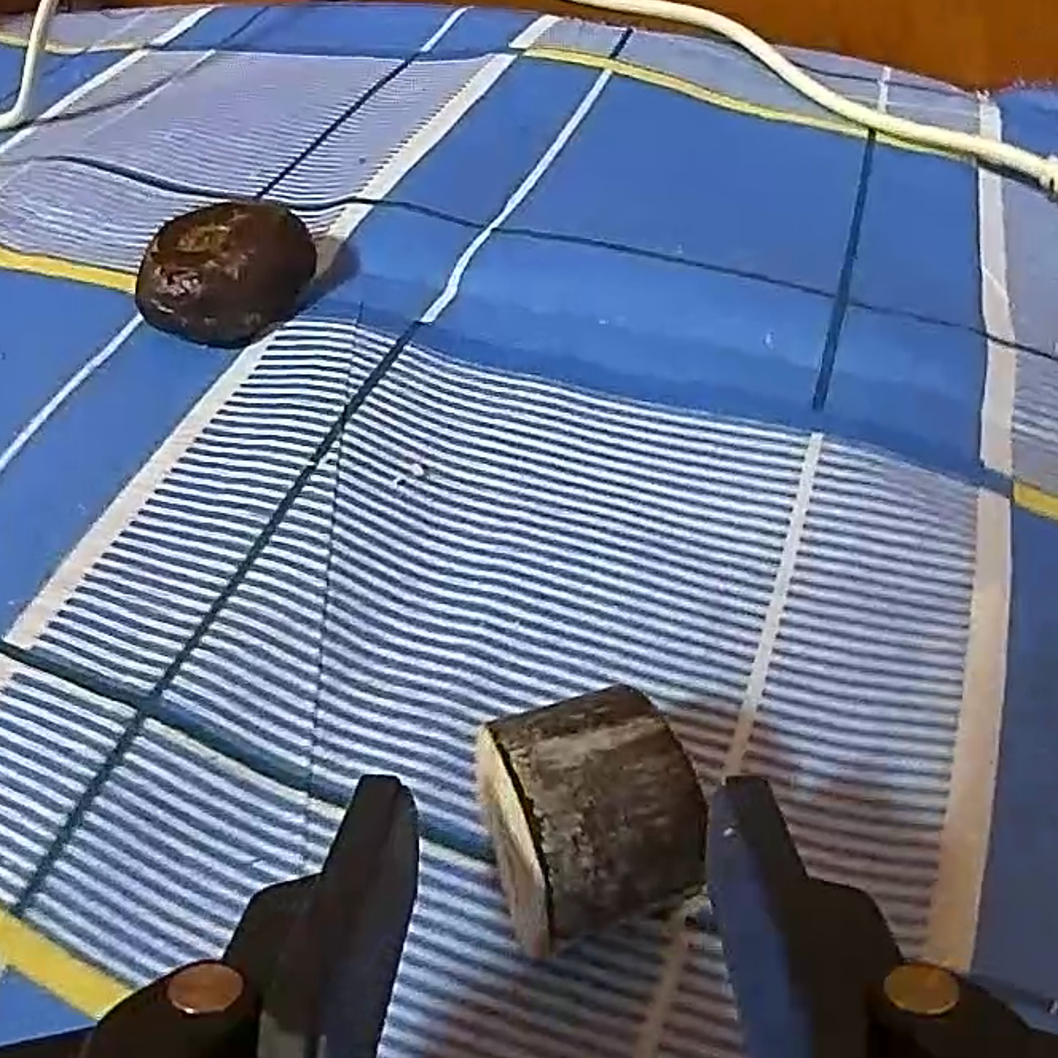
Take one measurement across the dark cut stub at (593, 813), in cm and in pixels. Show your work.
Physical span ≈ 3.1 cm
Edges: (562, 701), (625, 923)
Span in pixels = √((625 − 562)² + (923 − 701)²) = 231 px
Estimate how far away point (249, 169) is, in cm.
28.1
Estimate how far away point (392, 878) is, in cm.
10.3
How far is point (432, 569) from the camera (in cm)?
18.0
